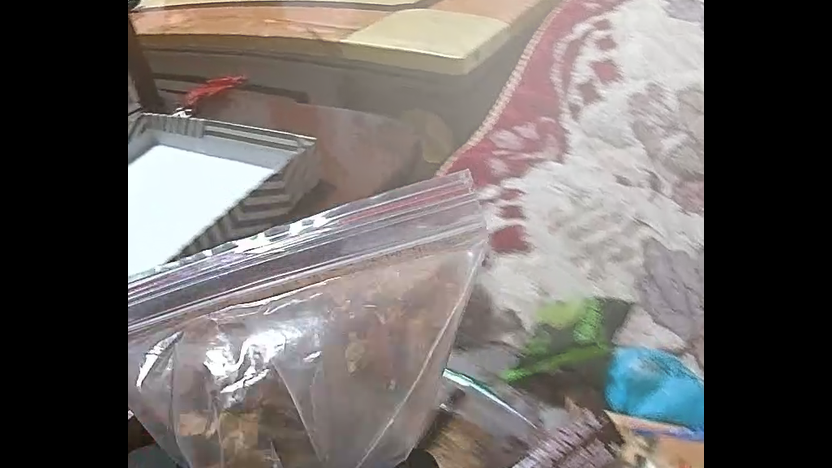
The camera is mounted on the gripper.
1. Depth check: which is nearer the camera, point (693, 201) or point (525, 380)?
point (525, 380)
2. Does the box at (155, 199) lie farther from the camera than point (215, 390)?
yep
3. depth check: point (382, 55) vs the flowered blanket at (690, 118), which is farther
point (382, 55)
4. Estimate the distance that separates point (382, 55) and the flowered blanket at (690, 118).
356mm
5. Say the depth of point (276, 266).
87mm
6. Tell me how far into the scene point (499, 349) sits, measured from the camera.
266mm
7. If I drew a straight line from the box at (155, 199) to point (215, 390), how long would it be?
353mm
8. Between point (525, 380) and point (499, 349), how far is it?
24mm
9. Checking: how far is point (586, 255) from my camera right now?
321mm
